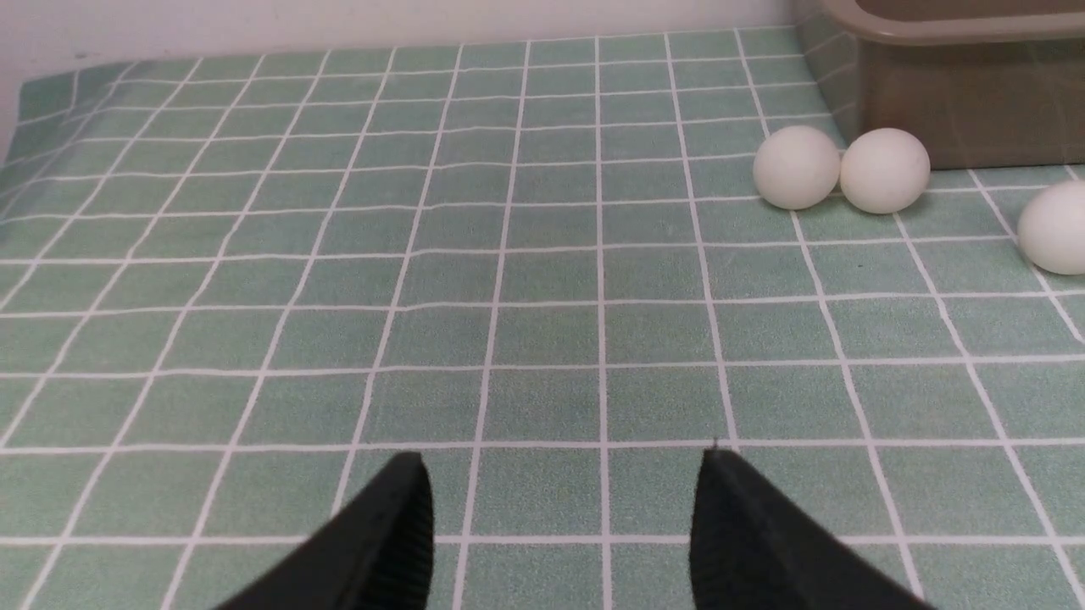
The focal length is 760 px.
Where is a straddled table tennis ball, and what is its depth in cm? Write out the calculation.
Position in the image: (797, 162)
Endpoints: (753, 167), (839, 167)
Apparent span = 839 - 753 = 86 px
Actual span ~ 4.0 cm
Depth = focal length * actual span / apparent span = 760 * 4.0 / 86 = 35.3 cm
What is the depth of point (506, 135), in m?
0.456
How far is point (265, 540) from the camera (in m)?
0.266
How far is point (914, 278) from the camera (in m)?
0.343
